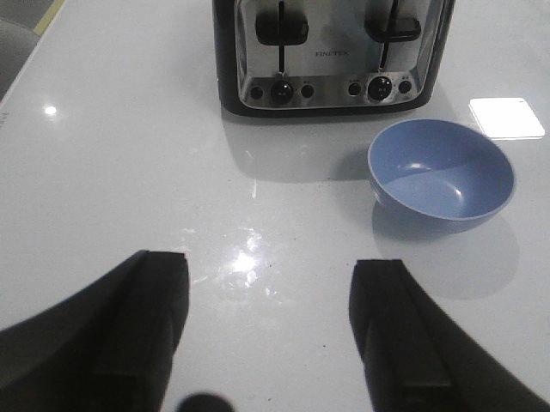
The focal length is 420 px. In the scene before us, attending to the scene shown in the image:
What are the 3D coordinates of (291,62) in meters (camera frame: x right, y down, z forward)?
(0.018, -0.139, 0.471)

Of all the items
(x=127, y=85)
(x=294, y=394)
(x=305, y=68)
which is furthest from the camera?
(x=127, y=85)

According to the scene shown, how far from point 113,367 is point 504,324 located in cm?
36.2

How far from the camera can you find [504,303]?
1.199 feet

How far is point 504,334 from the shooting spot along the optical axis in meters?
0.347

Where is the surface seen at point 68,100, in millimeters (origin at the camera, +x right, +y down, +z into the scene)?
(-275, -114, 562)

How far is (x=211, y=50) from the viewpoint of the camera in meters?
0.642

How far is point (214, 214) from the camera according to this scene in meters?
0.433

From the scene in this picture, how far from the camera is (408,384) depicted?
7.2 cm

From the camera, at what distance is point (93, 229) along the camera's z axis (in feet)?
1.386

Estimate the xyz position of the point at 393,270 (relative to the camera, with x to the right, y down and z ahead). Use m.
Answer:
(0.029, 0.021, 0.105)

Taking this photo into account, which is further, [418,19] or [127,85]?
[127,85]

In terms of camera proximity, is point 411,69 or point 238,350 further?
point 411,69

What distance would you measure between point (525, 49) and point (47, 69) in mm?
701

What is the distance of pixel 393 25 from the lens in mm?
434

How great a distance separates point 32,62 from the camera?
626 mm

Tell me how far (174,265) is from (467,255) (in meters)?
0.360

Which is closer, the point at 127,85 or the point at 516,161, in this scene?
the point at 516,161

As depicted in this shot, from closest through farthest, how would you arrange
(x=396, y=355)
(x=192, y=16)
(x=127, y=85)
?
(x=396, y=355) → (x=127, y=85) → (x=192, y=16)

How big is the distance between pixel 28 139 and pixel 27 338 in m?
0.516

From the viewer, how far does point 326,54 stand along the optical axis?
1.530 feet

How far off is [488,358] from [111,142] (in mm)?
499

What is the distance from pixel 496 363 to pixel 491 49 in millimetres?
670
